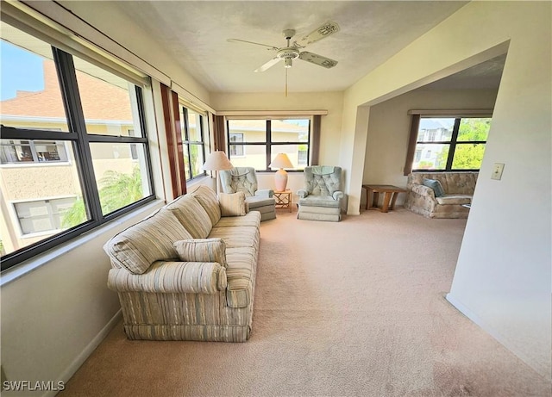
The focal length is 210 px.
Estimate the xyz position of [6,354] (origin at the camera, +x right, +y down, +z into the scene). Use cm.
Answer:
(-123, 71, 97)

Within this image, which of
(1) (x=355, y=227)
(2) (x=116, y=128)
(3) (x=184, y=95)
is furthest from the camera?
(1) (x=355, y=227)

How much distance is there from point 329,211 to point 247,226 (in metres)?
1.88

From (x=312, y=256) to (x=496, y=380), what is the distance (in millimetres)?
1682

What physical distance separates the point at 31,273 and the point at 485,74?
5.41 metres

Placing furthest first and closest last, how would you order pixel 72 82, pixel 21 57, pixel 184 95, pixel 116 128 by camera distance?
1. pixel 184 95
2. pixel 116 128
3. pixel 72 82
4. pixel 21 57

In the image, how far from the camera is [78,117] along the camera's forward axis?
1.47 metres

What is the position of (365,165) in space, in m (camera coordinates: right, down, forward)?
(1.96, -0.72, 4.67)

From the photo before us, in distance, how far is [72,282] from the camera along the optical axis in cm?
130

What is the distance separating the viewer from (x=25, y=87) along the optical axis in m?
1.18

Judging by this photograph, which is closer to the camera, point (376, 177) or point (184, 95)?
point (184, 95)

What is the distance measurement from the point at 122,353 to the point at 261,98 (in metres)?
4.38

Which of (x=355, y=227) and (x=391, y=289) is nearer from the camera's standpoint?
(x=391, y=289)

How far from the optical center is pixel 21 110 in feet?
3.80

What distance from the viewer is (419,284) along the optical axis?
2121 millimetres

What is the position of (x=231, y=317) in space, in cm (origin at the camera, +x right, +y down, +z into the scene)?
(-30, 81, 145)

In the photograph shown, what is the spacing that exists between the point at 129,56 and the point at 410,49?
270 cm

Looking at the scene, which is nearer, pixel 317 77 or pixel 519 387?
pixel 519 387

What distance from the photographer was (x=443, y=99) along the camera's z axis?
4227 millimetres

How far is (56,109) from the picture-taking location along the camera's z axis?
4.49ft

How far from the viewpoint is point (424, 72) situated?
2.08m

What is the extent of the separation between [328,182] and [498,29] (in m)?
3.00

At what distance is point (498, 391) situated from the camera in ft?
3.93
